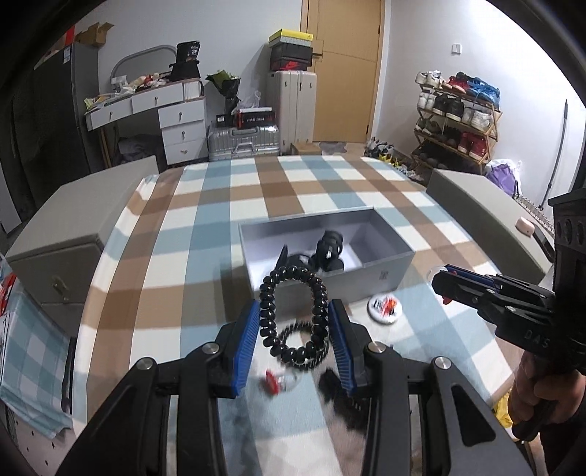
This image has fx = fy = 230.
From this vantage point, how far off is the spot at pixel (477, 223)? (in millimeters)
404 millimeters.
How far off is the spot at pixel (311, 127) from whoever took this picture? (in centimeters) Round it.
157 centimeters.
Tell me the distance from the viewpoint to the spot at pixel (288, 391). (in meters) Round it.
0.18 meters.
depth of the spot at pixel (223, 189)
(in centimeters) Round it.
44 centimeters.
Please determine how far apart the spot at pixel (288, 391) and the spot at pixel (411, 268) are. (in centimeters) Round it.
24 centimeters.
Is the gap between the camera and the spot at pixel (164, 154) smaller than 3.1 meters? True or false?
True.
